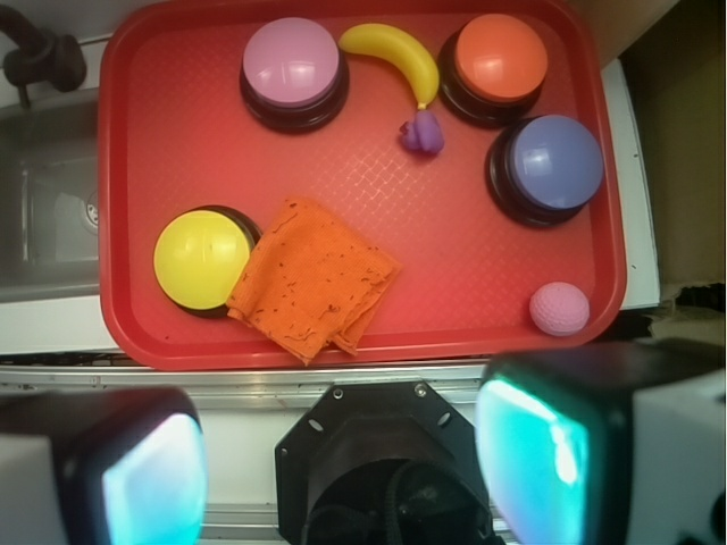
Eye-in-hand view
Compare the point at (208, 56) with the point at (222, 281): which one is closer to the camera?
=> point at (222, 281)
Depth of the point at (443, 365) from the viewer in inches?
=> 10.8
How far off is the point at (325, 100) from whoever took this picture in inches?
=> 10.7
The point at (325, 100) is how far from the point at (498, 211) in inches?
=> 6.2
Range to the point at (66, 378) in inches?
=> 11.0
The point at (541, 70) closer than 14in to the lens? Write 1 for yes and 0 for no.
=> 1
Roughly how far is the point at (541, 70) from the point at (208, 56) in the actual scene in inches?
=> 10.2
